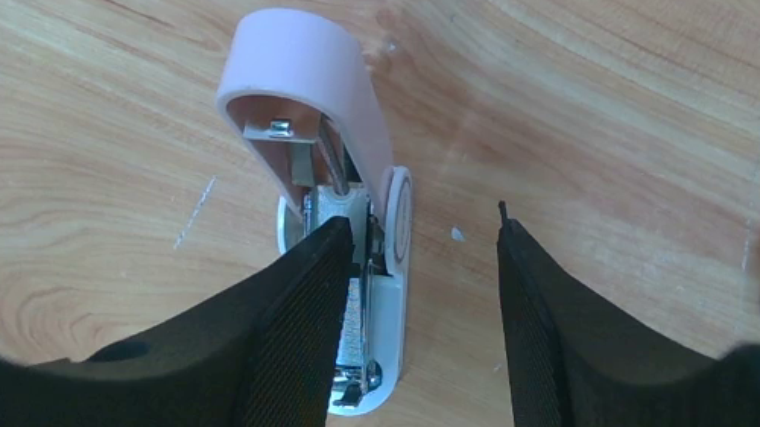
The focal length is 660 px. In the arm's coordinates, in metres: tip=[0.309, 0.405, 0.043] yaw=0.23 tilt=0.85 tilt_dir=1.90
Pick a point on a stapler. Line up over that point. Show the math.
Stapler: pixel (295, 90)
Going straight down, the gripper lands at: (436, 219)
Gap right in the picture ≈ -0.012 m
Gap up in the picture ≈ 0.029 m
Picture right, in the arm's axes = (cos(yaw), sin(yaw)) = (cos(0.23), sin(0.23)) = (0.974, 0.228)
Picture up, in the arm's axes = (-sin(yaw), cos(yaw)) = (-0.228, 0.974)
Move = gap right × picture right + gap up × picture up = -0.012 × (0.974, 0.228) + 0.029 × (-0.228, 0.974) = (-0.018, 0.026) m
Goal = tip + move = (0.309, 0.405) + (-0.018, 0.026) = (0.291, 0.431) m
Distance to move = √((-0.018)² + 0.026²) = 0.032 m
Lined up before the move (within 0.02 m)? 0.032 ≥ 0.02, so no
